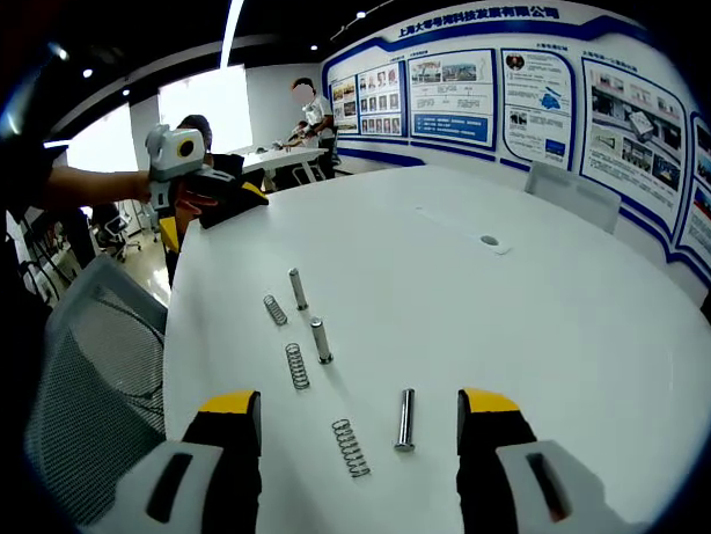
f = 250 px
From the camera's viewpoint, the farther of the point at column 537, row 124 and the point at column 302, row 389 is the point at column 537, row 124.
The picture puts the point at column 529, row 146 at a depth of 149.9cm.
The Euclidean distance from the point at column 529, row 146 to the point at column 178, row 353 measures 241.0cm.
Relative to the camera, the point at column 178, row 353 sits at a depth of 24.8cm.
